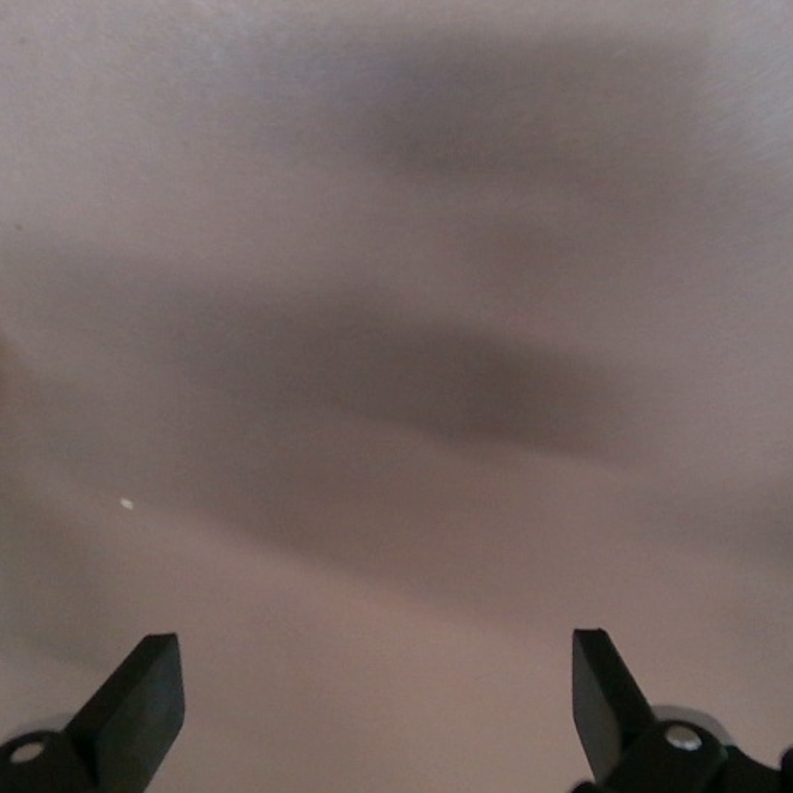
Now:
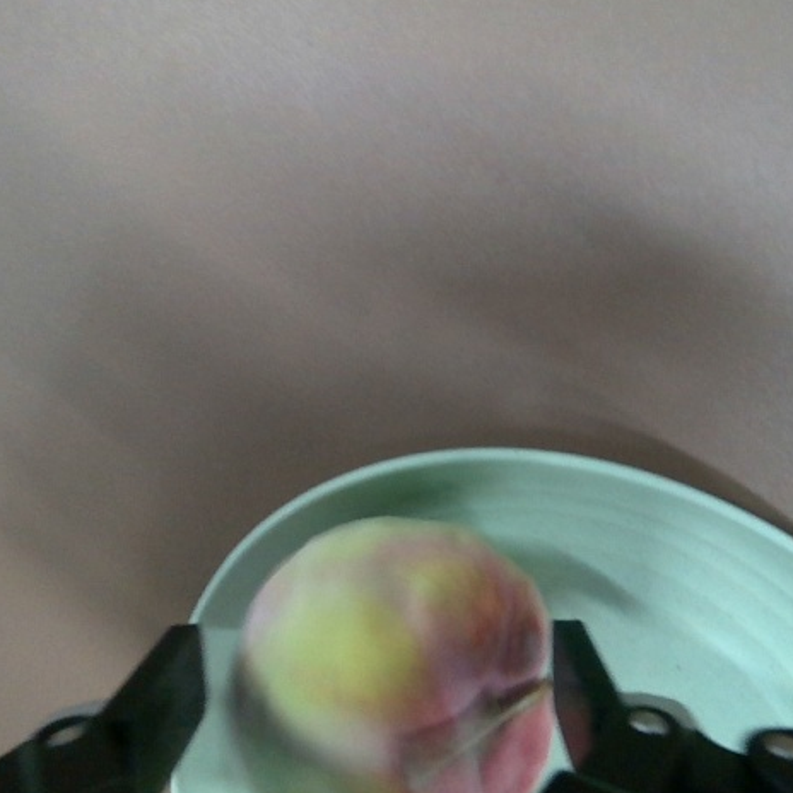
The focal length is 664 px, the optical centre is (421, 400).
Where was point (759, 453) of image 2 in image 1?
out of view
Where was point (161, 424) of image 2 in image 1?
[748, 466]
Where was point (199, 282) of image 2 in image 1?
[774, 323]
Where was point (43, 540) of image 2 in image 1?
[615, 604]
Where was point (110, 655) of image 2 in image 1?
[719, 679]
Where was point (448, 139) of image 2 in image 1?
out of view
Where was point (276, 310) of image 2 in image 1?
out of view
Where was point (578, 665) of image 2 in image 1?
on the gripper
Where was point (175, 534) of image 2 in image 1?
[784, 557]
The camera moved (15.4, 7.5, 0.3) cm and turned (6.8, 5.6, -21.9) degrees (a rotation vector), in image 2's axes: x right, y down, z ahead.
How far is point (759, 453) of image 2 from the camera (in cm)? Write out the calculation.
Same point in image 1: out of view, so can't triangulate
Estimated depth ~ 15.6 cm
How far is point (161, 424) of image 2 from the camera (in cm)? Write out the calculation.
Same point in image 1: (748, 466)
Lens distortion: small
Without the rotation = (748, 466) rotated by (-6.8, -5.6, 21.9) degrees = (619, 646)
Disparity in x = 619 - 161 = 458 px
Pixels from centre = 619 - 421 = 198 px
Depth = (focal length * move right - pixels from centre * move ahead) / disparity = (664 * 15.4 - 198 * 0.3) / 458 = (10225.6 - 59.4) / 458 = 10166.2 / 458 = 22.2 cm
